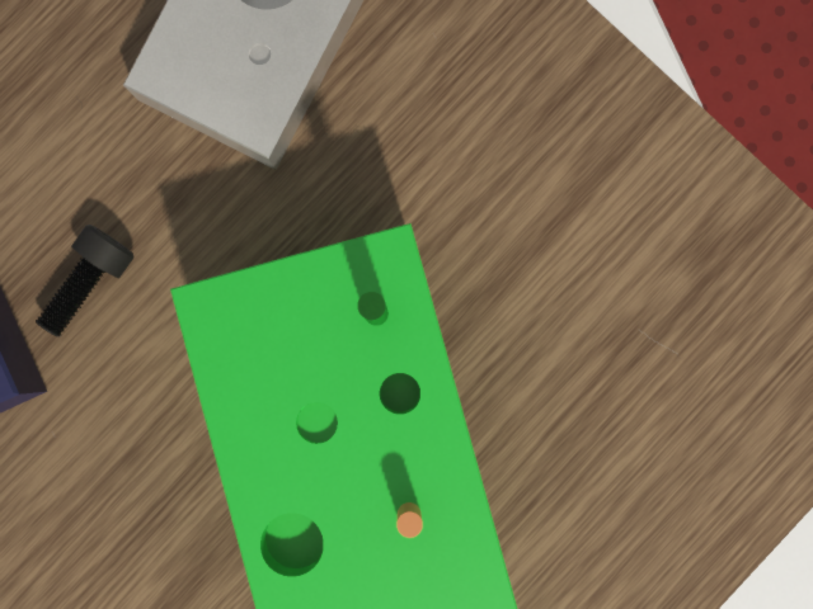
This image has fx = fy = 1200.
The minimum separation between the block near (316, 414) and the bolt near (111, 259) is 2.5 centimetres.
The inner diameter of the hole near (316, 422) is 1.2 centimetres.
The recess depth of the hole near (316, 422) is 0.5 centimetres.
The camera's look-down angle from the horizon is 88°.
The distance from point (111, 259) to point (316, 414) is 9.1 centimetres.
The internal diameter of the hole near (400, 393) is 1.2 centimetres.
